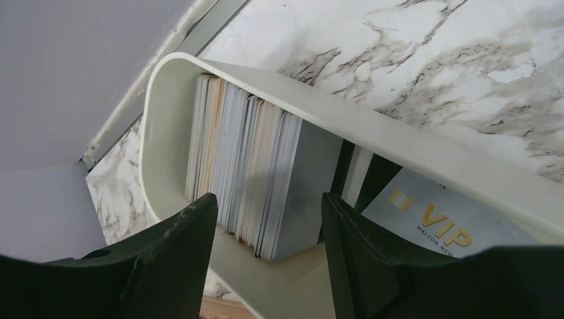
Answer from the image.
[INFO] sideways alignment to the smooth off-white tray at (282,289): right 6 mm
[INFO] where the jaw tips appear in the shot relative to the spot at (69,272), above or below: above
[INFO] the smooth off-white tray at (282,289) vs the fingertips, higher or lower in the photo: lower
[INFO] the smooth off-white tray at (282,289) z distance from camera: 153 mm
